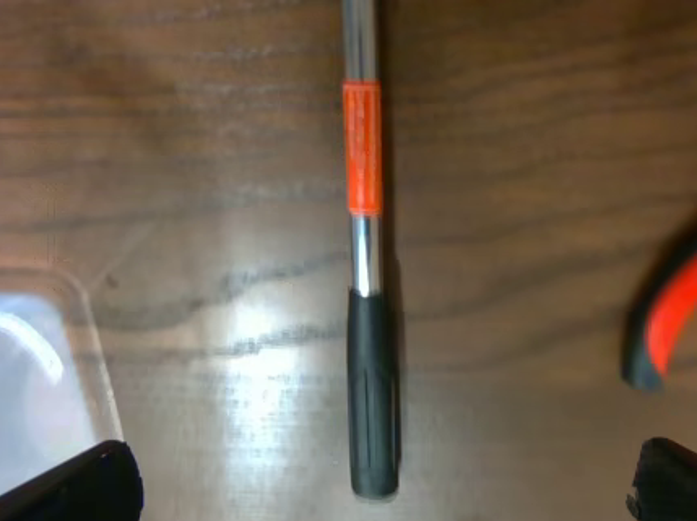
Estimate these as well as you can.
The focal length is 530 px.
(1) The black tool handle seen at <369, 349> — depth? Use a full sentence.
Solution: From where the picture was taken, the black tool handle seen at <369, 349> is about 16.7 cm away.
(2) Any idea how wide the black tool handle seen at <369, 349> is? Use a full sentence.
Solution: The estimated width of the black tool handle seen at <369, 349> is 1.6 cm.
